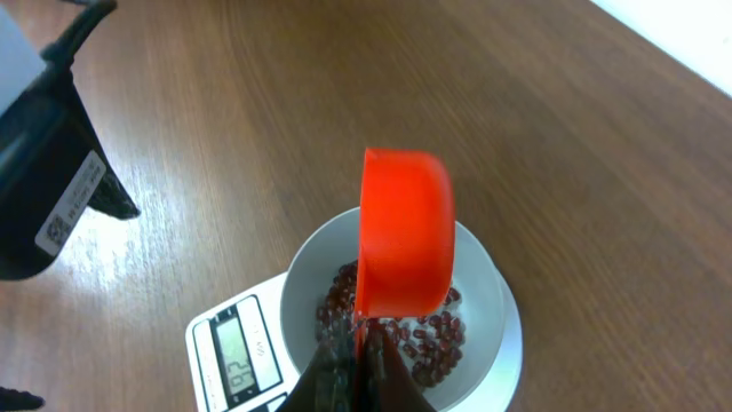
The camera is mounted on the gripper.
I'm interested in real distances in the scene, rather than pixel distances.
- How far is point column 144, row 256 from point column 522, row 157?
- 13.8 in
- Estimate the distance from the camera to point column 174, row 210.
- 13.9 in
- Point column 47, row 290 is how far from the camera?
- 12.8 in
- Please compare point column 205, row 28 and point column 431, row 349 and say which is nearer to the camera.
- point column 431, row 349
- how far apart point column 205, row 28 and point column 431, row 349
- 20.1 in
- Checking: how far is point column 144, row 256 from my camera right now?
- 13.0 in
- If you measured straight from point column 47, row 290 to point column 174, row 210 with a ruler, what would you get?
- 4.9 in
